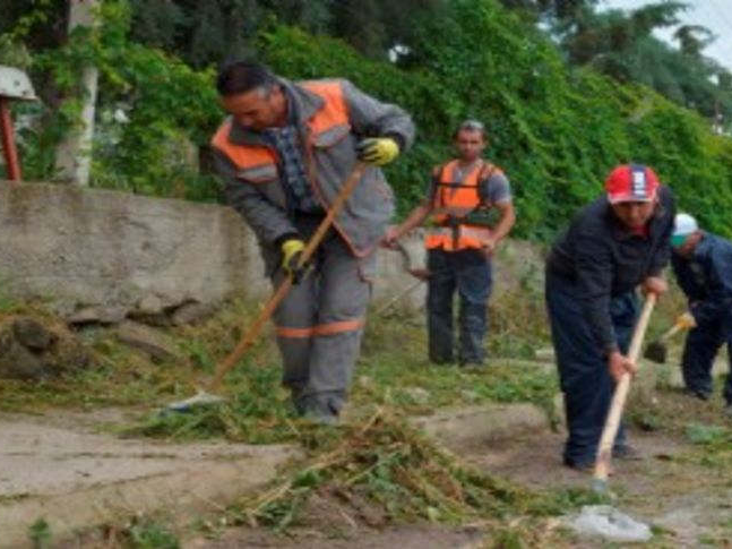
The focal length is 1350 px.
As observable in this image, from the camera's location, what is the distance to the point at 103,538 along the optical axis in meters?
4.21

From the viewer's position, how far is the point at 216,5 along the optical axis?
9870 millimetres

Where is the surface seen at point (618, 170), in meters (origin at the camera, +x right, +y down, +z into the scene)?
(1.15, -0.47, 6.12)

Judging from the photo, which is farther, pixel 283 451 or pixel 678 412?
pixel 678 412

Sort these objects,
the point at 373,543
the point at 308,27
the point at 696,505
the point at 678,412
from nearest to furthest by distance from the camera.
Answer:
the point at 373,543, the point at 696,505, the point at 678,412, the point at 308,27

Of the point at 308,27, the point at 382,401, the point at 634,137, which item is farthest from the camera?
the point at 634,137

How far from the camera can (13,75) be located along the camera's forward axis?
7475mm

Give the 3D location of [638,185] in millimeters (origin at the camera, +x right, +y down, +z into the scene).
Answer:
(1220, -400, 6006)

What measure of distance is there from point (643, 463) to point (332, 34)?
5.67 metres

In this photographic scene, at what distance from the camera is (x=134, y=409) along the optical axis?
6.65 metres

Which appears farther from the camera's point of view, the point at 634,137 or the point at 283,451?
the point at 634,137

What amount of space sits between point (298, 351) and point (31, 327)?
1.70 meters

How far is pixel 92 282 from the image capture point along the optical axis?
7.77 meters

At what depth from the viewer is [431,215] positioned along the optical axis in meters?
9.02

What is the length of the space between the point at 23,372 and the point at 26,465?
216cm

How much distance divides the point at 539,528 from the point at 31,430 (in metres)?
2.25

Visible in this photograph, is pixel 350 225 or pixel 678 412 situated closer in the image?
pixel 350 225

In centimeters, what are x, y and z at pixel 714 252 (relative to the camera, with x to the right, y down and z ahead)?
(226, -14, 869)

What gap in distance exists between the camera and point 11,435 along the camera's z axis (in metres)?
5.58

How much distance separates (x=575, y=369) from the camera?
255 inches

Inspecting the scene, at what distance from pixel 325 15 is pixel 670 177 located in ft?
28.4

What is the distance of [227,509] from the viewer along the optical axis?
4719 millimetres

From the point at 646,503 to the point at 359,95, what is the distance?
2.17 m
